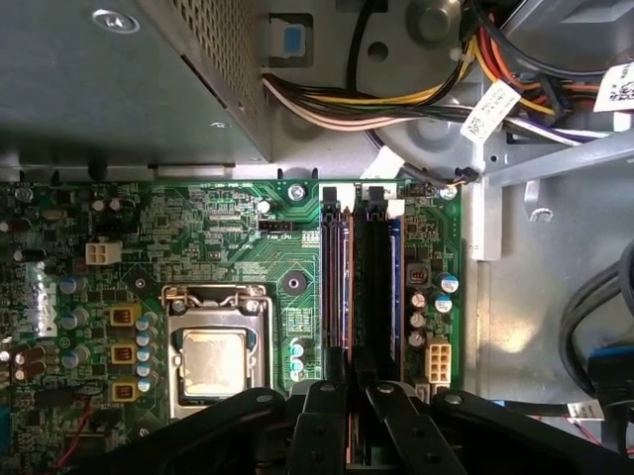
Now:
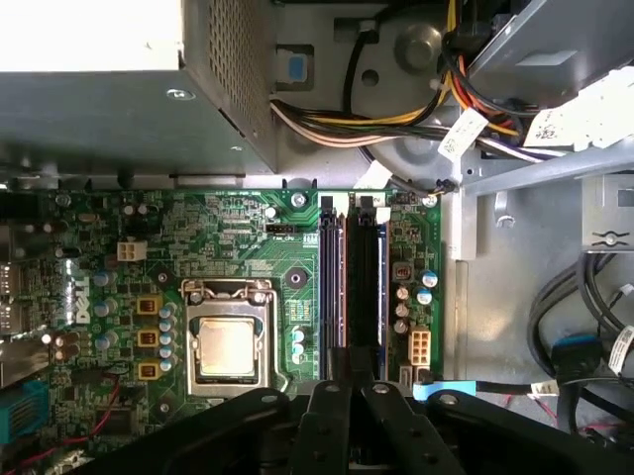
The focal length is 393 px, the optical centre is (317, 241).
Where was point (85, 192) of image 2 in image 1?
[50, 185]
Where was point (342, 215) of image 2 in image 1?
[347, 209]
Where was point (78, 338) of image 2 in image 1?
[44, 354]
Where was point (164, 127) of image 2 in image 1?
[116, 89]
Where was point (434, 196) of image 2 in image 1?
[453, 187]
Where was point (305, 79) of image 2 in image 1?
[303, 54]
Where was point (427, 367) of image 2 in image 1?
[447, 385]
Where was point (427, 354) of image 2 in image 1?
[447, 371]
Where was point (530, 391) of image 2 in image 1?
[567, 413]
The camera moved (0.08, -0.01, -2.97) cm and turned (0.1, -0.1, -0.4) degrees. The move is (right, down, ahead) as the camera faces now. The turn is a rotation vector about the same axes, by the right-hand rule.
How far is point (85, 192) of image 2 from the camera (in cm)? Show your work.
Same point in image 1: (50, 185)
Lens distortion: small
Corrected for the turn = (50, 185) rotated by (-0.1, 0.1, 0.4) degrees = (51, 184)
Parallax in x = 51 − 85 = -34 px
Pixels from centre = 51 − 317 = -266 px
Depth = (focal length × move right − pixels from centre × move ahead) ÷ parallax = (393 × 0.08 − (-266) × (-2.97)) ÷ (-34) = (31.44 − 790.02) ÷ (-34) = -758.58 ÷ (-34) = 22.3 cm
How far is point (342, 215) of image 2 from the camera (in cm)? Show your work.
Same point in image 1: (347, 209)
Lens distortion: small
Corrected for the turn = (347, 209) rotated by (-0.1, 0.1, 0.4) degrees = (348, 210)
Parallax in x = 348 − 342 = 6 px, too small to triangulate
Depth by eye ≈ 20.1 cm
